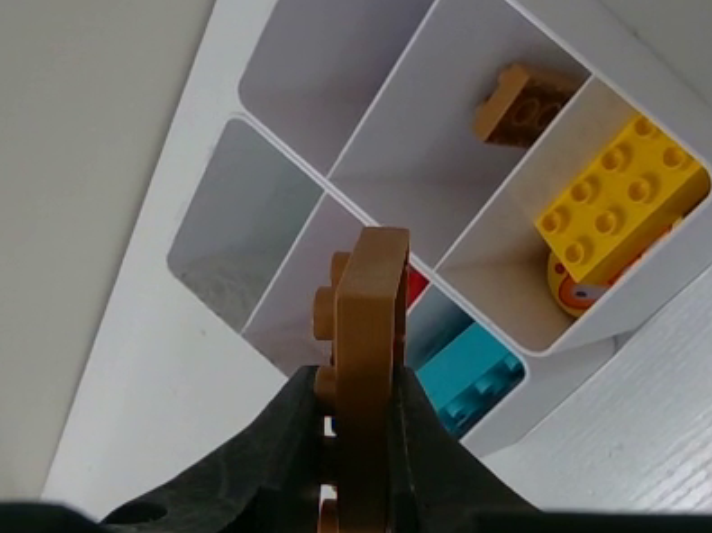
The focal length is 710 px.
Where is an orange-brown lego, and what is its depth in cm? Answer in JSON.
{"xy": [530, 96], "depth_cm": 27.4}
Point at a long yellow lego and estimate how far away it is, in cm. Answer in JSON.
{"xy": [642, 182], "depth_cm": 24.2}
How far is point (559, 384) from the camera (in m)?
0.309
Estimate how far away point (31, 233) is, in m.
0.599
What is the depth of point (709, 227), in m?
0.235
